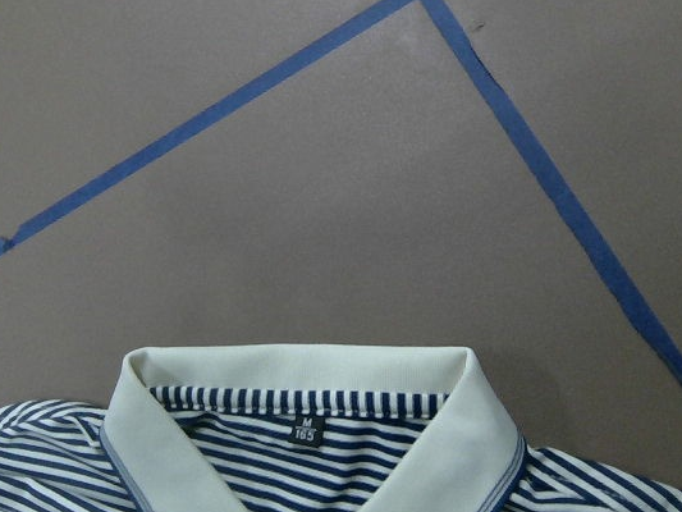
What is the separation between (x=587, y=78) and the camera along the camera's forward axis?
0.893ft

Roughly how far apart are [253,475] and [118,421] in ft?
0.229

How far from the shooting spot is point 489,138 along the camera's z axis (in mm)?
278

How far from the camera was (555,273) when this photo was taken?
10.26 inches

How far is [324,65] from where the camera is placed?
30.6cm

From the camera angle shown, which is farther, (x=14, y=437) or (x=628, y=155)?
(x=14, y=437)

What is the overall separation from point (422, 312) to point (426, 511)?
83 mm

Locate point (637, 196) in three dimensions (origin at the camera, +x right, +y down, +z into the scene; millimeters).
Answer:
(129, -26, 258)

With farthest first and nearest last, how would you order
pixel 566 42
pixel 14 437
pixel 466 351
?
pixel 14 437, pixel 566 42, pixel 466 351

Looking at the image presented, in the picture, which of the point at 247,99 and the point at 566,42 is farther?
the point at 247,99

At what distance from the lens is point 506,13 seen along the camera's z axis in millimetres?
287

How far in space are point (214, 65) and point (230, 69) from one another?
11 mm

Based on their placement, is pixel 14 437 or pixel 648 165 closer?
pixel 648 165

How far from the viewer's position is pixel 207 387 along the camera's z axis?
278mm

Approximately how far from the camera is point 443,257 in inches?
10.76

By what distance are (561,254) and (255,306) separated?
0.144m

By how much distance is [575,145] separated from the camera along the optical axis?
26.8 cm

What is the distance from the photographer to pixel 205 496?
0.271 m

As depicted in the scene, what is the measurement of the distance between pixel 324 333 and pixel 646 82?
18.5 centimetres

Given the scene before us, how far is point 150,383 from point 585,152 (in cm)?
22.8

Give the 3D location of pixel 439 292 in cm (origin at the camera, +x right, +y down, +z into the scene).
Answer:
(4.5, 1.7, 27.1)

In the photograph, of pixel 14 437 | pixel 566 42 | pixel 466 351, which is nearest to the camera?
pixel 466 351

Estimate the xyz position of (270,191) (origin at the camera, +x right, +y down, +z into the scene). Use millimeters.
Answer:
(-36, -33, 300)
